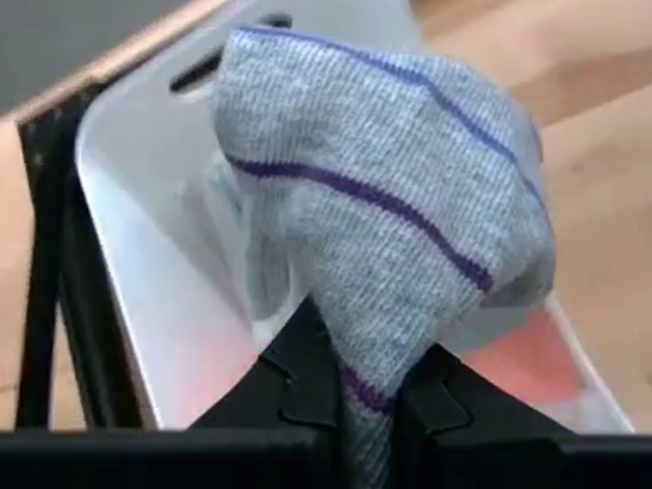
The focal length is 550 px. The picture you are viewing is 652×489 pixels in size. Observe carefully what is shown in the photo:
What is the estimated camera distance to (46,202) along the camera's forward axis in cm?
23.8

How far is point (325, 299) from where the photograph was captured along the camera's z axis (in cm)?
8.1

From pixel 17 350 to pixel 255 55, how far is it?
32.0 cm

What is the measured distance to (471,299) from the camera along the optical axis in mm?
81

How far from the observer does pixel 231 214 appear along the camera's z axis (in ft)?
0.873

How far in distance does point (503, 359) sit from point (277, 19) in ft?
0.505

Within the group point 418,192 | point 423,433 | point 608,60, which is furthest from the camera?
point 608,60

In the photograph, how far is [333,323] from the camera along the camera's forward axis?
7.9 centimetres

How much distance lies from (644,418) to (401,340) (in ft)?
0.614

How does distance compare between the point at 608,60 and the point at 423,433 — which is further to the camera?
the point at 608,60

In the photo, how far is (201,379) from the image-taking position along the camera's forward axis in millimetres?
204

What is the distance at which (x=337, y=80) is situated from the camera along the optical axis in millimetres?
82

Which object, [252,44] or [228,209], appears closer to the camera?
[252,44]

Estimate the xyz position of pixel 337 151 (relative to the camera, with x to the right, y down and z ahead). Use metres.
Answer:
(0.001, -0.014, 0.082)

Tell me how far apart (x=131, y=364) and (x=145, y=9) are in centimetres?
136.8

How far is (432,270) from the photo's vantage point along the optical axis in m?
0.079

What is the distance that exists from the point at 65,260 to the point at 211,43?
6.18 inches

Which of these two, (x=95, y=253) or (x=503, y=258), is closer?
(x=503, y=258)

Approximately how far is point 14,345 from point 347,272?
325 mm

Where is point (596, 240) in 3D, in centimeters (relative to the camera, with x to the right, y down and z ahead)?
(10.8, -0.2, 22.7)

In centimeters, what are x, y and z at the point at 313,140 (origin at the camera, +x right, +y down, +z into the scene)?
(-0.2, -1.6, 8.2)

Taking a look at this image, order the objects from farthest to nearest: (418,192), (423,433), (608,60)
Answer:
(608,60) → (418,192) → (423,433)

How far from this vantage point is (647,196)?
22.1 cm
